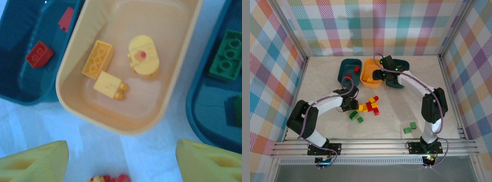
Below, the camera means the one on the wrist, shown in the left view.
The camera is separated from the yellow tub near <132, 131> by 178 mm.
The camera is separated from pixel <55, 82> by 219 mm.
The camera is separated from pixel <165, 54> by 241 mm.
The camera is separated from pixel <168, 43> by 243 mm.
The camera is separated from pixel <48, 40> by 322 mm.
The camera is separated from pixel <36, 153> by 72 mm.
